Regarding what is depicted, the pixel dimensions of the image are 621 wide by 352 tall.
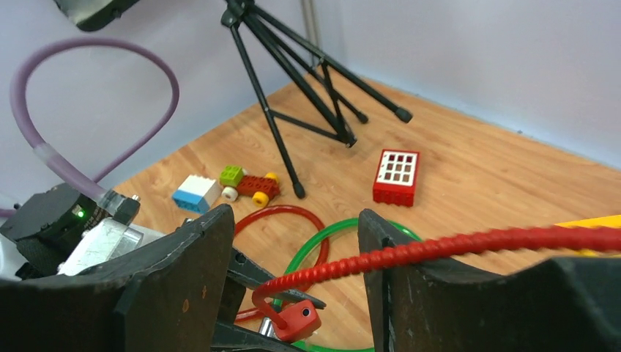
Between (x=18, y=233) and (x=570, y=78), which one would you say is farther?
(x=570, y=78)

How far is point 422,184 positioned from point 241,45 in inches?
14.62

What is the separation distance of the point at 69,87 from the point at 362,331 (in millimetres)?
663

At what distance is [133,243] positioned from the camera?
18.0 centimetres

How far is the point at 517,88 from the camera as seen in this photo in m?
0.54

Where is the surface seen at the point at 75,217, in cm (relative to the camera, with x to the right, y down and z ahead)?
(-16.8, 3.1, 22.5)

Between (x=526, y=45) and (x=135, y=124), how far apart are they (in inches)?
30.09

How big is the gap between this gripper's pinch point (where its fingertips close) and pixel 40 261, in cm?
20.3

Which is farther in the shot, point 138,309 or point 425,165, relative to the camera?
point 425,165

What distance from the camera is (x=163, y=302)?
3.13 inches

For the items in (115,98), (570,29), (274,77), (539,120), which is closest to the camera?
(570,29)

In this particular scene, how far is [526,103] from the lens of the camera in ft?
1.79

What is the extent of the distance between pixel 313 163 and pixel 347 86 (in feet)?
0.91

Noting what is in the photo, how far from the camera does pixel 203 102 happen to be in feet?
2.52

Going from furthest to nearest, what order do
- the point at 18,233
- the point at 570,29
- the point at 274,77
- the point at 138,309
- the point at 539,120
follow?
the point at 274,77, the point at 539,120, the point at 570,29, the point at 18,233, the point at 138,309

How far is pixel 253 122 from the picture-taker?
74.2cm

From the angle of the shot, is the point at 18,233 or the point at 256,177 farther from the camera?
the point at 256,177

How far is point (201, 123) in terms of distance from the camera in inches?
31.06

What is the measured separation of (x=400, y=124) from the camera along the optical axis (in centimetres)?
64.2

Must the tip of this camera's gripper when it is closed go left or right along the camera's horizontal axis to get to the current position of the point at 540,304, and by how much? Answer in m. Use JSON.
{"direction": "right", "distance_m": 0.034}

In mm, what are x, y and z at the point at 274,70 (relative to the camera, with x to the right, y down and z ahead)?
(-89, -280, 845)

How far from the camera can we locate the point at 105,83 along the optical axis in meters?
0.62

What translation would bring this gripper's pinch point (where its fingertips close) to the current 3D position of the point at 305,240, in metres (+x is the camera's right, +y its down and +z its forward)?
(0.003, 0.084, 0.337)

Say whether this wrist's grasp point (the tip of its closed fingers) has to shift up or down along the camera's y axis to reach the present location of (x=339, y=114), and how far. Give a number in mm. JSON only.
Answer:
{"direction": "up", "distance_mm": 117}

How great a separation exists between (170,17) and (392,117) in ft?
1.66

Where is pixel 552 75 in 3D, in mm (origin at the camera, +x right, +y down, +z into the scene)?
(387, -156, 491)

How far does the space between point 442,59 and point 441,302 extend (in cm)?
66.8
